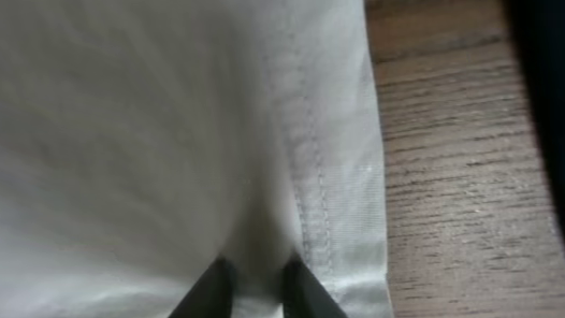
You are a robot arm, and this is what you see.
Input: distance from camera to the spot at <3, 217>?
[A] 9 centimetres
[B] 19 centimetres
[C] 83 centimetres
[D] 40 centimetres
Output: [A]
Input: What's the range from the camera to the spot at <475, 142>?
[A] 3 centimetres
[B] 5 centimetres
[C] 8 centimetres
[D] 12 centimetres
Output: [C]
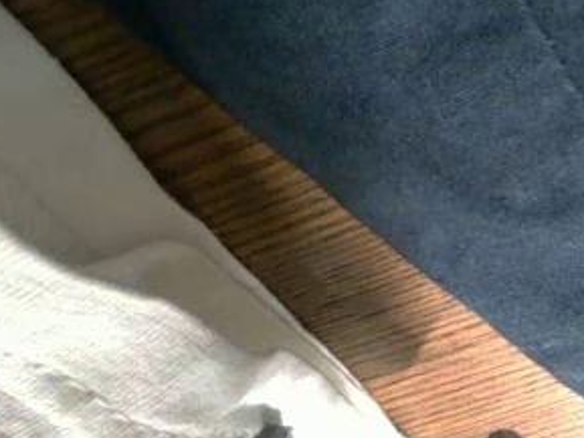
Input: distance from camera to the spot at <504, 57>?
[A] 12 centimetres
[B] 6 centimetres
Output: [B]
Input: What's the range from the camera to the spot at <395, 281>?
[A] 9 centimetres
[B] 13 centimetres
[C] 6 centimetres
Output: [A]
